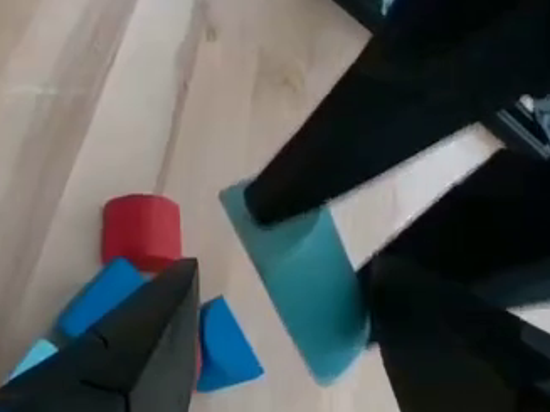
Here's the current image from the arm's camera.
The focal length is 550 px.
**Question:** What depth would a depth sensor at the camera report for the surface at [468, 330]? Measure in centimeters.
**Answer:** Roughly 7.7 cm.

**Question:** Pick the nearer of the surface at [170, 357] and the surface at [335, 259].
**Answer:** The surface at [170, 357].

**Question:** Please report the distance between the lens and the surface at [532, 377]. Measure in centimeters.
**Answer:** Roughly 6.5 cm.

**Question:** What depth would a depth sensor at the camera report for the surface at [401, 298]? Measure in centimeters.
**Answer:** Roughly 9.2 cm.

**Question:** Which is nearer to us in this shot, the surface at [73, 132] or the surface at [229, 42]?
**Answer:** The surface at [73, 132].

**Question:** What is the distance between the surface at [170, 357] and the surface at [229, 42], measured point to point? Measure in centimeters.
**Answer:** Roughly 31.9 cm.

